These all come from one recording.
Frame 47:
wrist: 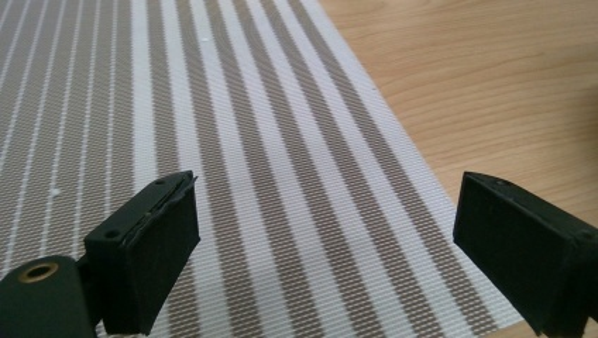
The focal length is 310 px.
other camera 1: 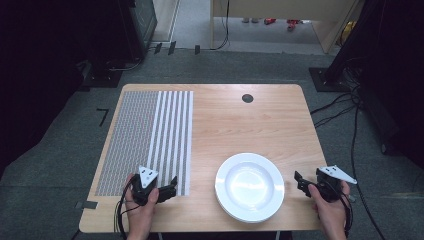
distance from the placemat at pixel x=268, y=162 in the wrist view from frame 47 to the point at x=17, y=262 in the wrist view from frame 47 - 11.5cm
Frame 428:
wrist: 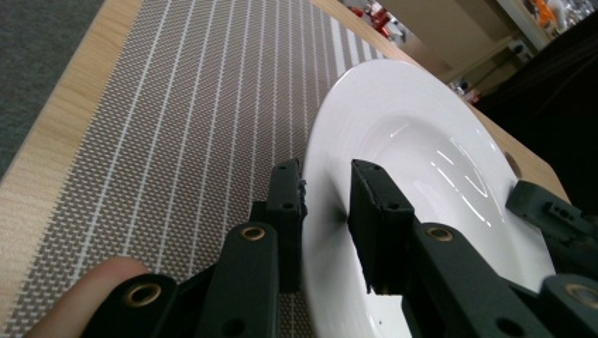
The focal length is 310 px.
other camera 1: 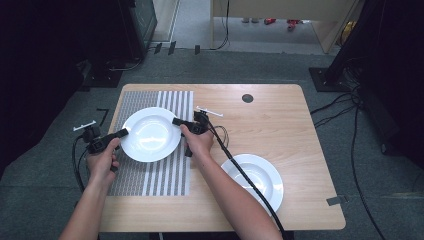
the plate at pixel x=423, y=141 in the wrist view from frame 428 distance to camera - 19.5cm
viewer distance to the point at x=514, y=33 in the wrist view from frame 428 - 165.6cm
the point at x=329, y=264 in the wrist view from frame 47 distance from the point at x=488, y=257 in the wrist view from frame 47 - 6.7cm
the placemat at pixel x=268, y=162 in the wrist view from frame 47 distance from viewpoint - 16.2cm
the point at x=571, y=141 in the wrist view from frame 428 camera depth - 122.1cm
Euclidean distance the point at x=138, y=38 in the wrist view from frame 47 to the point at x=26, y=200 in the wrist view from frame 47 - 13.2cm
